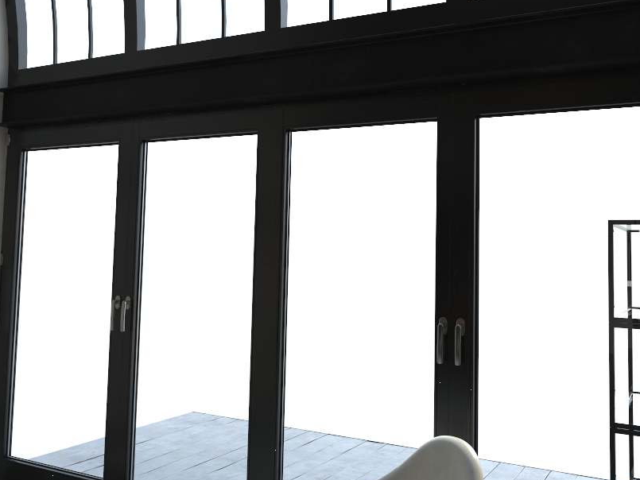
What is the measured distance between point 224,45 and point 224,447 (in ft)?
11.2

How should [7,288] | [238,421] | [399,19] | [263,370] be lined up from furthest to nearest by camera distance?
[238,421]
[7,288]
[263,370]
[399,19]

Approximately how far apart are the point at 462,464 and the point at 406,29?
6.52 feet

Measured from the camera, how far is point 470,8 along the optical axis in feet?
10.5

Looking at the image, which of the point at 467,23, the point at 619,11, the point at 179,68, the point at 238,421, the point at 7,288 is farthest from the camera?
the point at 238,421

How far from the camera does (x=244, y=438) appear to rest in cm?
614

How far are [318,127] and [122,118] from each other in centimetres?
137

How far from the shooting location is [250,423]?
371 centimetres

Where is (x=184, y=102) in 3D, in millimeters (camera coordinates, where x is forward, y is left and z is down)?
(3945, 767, -783)

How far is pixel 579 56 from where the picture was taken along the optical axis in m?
2.93

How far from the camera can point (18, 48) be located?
4.67 meters

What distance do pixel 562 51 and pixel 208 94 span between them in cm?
188

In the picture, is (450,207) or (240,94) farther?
(240,94)

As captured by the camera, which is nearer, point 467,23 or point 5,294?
point 467,23

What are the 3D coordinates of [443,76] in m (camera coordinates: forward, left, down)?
(3.15, -0.56, -0.74)

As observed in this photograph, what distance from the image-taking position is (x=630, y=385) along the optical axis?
247 cm

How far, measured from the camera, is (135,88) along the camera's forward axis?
4.13 metres

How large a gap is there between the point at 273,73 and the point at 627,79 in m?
1.72

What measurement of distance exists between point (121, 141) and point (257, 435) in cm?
190

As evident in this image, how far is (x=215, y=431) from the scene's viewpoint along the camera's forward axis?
20.8 feet

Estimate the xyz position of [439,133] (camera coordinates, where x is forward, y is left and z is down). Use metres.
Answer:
(3.26, -0.56, -0.50)

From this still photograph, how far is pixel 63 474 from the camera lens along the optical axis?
14.3ft
